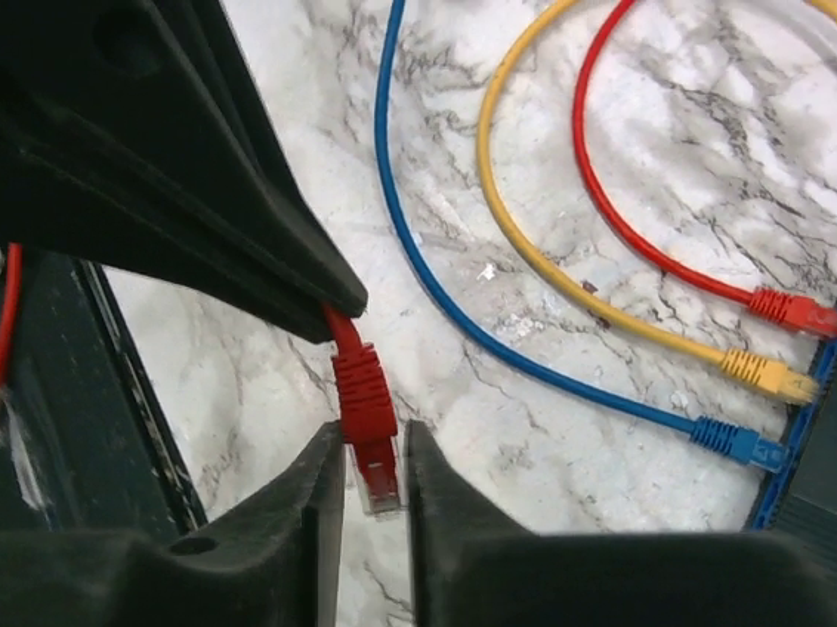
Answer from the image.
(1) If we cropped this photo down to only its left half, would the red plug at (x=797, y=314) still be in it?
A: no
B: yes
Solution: A
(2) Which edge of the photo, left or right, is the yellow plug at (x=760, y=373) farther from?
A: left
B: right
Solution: A
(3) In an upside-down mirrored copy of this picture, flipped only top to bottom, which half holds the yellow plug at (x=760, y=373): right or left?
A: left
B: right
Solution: B
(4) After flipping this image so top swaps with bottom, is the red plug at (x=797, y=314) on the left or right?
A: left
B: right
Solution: B
